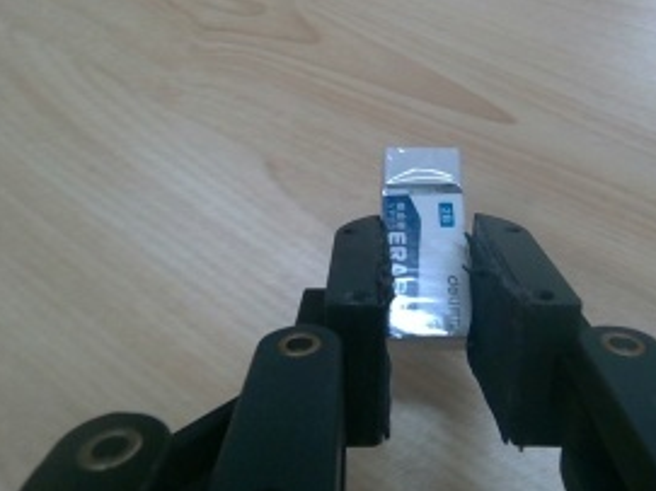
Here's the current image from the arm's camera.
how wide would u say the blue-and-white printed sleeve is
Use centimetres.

1.3 centimetres.

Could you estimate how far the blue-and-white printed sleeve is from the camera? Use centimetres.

9.2 centimetres.

